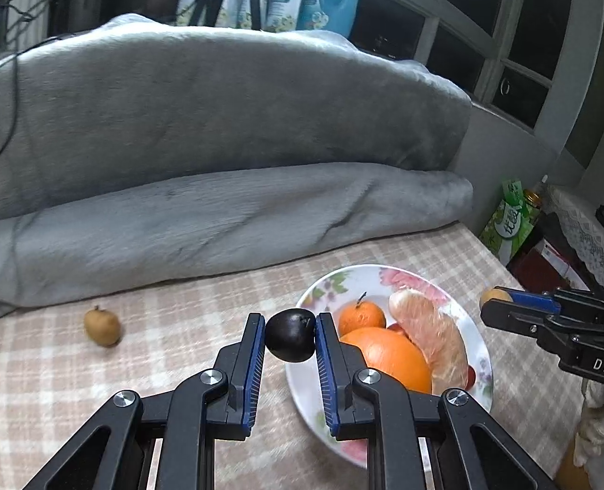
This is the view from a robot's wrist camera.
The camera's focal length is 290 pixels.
Question: Which object, the spot at pixel <205, 174> or the spot at pixel <186, 107>, has more distance to the camera?
(A) the spot at pixel <205, 174>
(B) the spot at pixel <186, 107>
Answer: (A)

Question: Can you estimate how far the spot at pixel <122, 365> is from the spot at pixel <186, 107>?
(A) 143 mm
(B) 201 mm
Answer: (B)

Question: From the camera, how far is the spot at pixel <295, 131>?
(A) 260 mm
(B) 78 mm
(C) 43 mm
(D) 142 mm
Answer: (A)

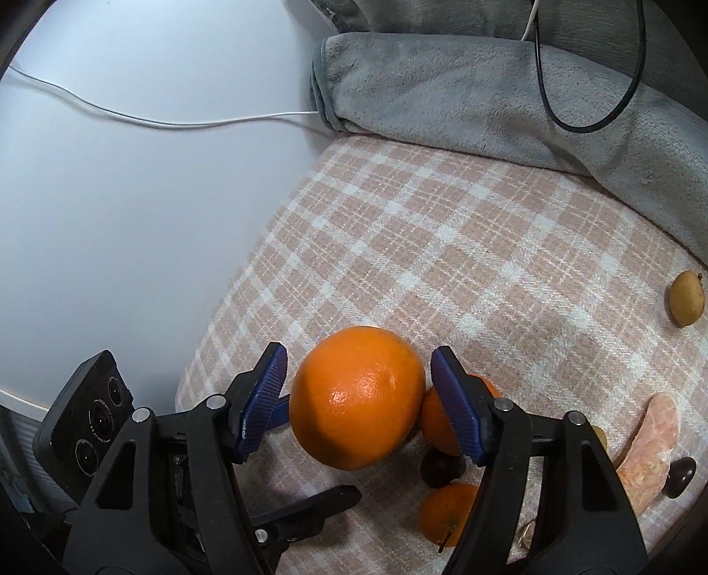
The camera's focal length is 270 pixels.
Question: Which object, the spot at pixel <437, 460> or the spot at pixel <142, 172>, has more distance to the camera?
(A) the spot at pixel <142, 172>
(B) the spot at pixel <437, 460>
Answer: (A)

Question: Can you estimate how far the spot at pixel <437, 460> is from the spot at pixel <539, 472>?
(A) 119 mm
(B) 57 mm
Answer: (B)

Question: From the camera, how far is the spot at pixel <243, 253>?
(A) 425 mm
(B) 289 mm
Answer: (B)

